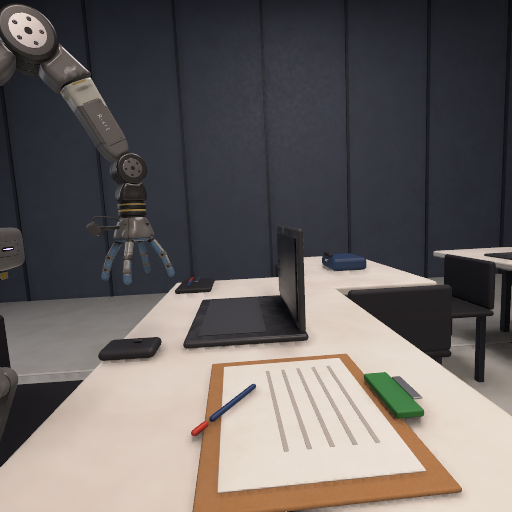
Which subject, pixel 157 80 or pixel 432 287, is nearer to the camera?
pixel 432 287

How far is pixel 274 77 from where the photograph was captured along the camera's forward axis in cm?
484.6

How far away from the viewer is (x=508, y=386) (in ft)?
6.573

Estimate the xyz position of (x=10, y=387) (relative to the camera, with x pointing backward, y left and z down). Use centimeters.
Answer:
(-65.7, 49.4, 26.4)

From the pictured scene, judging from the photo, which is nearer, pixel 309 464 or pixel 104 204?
pixel 309 464

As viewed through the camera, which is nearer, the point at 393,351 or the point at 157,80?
the point at 393,351

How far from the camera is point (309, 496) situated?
410 millimetres

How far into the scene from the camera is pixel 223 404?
61.8 cm

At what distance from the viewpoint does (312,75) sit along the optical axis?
15.983 feet

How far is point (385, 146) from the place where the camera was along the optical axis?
5.047 m

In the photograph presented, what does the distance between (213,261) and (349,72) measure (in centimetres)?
351.3

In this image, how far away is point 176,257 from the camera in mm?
5067

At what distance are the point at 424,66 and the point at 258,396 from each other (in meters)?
5.904

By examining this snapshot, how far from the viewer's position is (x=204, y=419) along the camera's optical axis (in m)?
0.592

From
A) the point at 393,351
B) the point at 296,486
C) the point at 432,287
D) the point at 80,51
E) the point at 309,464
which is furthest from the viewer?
the point at 80,51

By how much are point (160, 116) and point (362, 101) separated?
303.9cm

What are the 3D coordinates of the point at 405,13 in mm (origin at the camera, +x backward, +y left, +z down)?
(-4843, -2215, -3594)

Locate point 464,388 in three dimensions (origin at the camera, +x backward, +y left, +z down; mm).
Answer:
(-653, -416, 265)

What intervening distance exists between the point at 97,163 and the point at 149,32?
2015 millimetres

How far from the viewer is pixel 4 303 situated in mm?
4938

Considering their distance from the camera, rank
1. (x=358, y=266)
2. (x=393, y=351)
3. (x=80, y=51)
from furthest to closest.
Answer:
(x=80, y=51), (x=358, y=266), (x=393, y=351)

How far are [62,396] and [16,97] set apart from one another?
17.113ft

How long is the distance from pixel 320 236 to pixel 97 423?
15.674 ft
